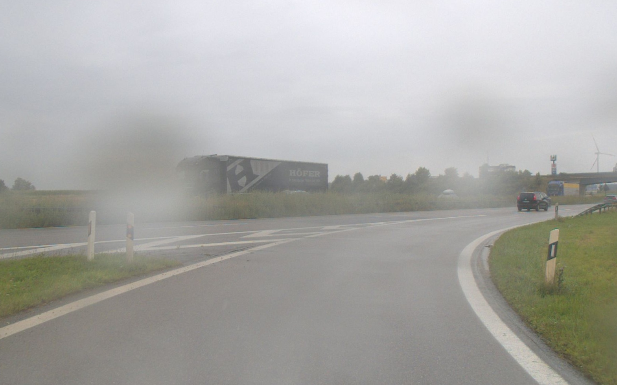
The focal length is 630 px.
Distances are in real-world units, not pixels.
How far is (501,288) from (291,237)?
1027 cm

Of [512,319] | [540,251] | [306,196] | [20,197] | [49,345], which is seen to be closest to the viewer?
[49,345]

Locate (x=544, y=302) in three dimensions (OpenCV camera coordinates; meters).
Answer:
(3.19, 1.43, 8.67)

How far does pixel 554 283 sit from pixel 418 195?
46403mm

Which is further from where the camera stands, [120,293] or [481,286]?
[481,286]

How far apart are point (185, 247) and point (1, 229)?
1107cm

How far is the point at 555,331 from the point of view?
7.22m

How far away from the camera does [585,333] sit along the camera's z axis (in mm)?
6941

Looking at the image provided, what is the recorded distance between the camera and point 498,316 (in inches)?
314

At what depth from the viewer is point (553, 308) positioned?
8215 millimetres

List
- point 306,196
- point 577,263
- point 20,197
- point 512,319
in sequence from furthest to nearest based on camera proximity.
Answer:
point 306,196 → point 20,197 → point 577,263 → point 512,319

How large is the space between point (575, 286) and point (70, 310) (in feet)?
23.8

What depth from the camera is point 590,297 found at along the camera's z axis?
9146mm

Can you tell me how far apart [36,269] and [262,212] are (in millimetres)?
25463

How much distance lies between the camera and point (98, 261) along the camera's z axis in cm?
1163

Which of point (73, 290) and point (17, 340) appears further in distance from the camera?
point (73, 290)

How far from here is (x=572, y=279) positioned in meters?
10.8

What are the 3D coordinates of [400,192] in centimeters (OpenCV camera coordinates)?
(792, 3, 5452)

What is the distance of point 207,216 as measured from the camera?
3278 centimetres

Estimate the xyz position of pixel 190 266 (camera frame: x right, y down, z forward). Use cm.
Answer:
(-225, 135, 1205)

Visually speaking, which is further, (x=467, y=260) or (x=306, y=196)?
(x=306, y=196)

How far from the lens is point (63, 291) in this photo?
8543 mm

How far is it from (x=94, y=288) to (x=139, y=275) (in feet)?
5.06
